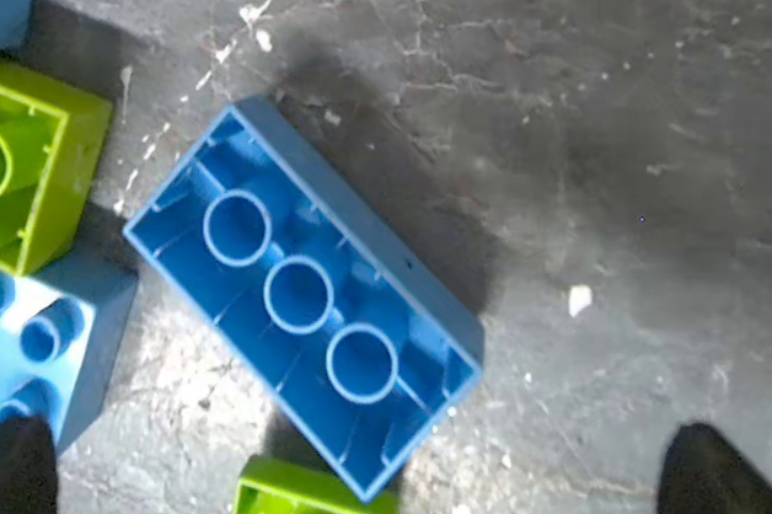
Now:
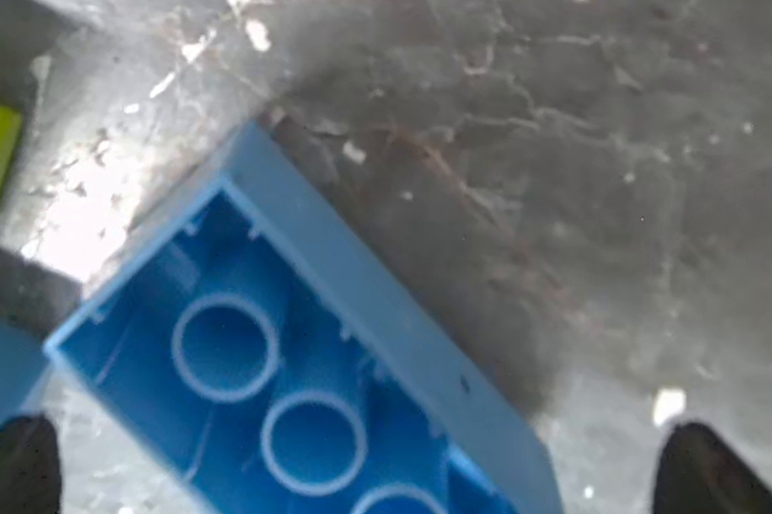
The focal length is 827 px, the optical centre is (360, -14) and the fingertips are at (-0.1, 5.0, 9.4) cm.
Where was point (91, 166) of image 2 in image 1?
[159, 141]
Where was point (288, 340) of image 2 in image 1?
[281, 225]
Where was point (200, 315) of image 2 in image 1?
[221, 205]
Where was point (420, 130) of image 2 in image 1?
[376, 98]
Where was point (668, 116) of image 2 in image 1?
[546, 72]
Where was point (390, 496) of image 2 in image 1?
[352, 332]
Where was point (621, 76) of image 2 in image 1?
[510, 47]
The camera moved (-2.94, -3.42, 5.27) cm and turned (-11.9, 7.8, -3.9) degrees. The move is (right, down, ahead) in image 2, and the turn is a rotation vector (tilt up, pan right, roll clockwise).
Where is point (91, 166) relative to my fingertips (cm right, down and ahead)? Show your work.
In image 1: (159, 141)
Lens distortion: small
Without the rotation = (159, 141) rotated by (11.9, -7.8, 3.9) degrees = (34, -48)
Shift in y = -48 - 166 = -214 px
Pixels from centre = -48 - (-14) = -34 px
Depth = (focal length * move down - pixels from centre * move ahead) / shift = (827 * (-3.42) - (-34) * 5.27) / (-214) = (-2828.34 - (-179.18)) / (-214) = -2649.16 / (-214) = 12.4 cm
Right of the camera: about -4.0 cm
Down from the camera: about 2.5 cm
Offset = (right, down, depth) - fingertips = (-4.0, 2.5, 12.4) - (-0.1, 5.0, 9.4) = (-3.9, -2.5, 3.0) cm
Between the fingers? no
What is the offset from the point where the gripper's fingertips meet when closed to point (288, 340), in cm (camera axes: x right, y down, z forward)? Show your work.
In image 1: (281, 225)
Lens distortion: small
Without the rotation = (281, 225) rotated by (11.9, -7.8, 3.9) degrees = (160, 41)
Shift in y = 41 - 340 = -299 px
Pixels from centre = 41 - (-14) = 55 px
Depth = (focal length * move down - pixels from centre * move ahead) / shift = (827 * (-3.42) - 55 * 5.27) / (-299) = (-2828.34 - 289.85) / (-299) = -3118.19 / (-299) = 10.4 cm
Right of the camera: about -0.9 cm
Down from the camera: about 4.2 cm
Offset = (right, down, depth) - fingertips = (-0.9, 4.2, 10.4) - (-0.1, 5.0, 9.4) = (-0.8, -0.8, 1.0) cm
Between the fingers? maybe
